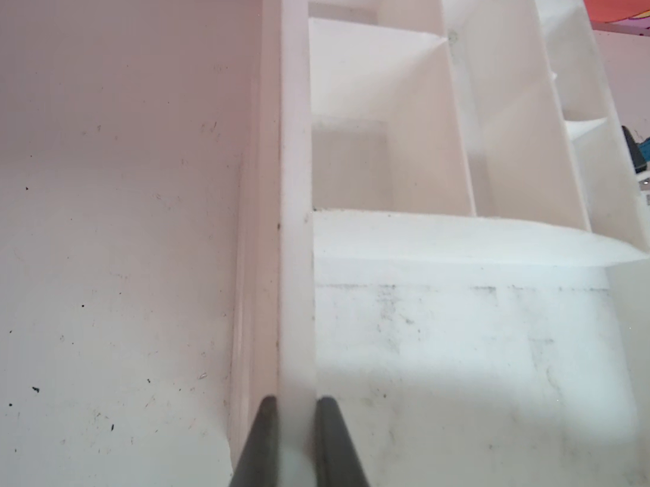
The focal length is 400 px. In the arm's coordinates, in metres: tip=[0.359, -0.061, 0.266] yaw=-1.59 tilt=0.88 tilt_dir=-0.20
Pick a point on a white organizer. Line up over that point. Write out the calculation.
White organizer: pixel (454, 293)
Spot straight below the gripper: (296, 421)
Error right in the image: about 0.080 m
Error up in the image: about 0.040 m
Image right, in the arm's axes = (cos(yaw), sin(yaw)) = (cos(-1.59), sin(-1.59)) = (-0.019, -1.000)
Image up, in the arm's axes = (-sin(yaw), cos(yaw)) = (1.000, -0.019)
Move = error right * image right + error up * image up = 0.080 * (-0.019, -1.000) + 0.040 * (1.000, -0.019) = (0.038, -0.081) m
Goal = tip + move = (0.359, -0.061) + (0.038, -0.081) = (0.397, -0.142) m
Distance to move = sqrt(0.038^2 + (-0.081)^2) = 0.089 m
Lined up before the move (within 0.02 m)? 0.089 >= 0.02, so no
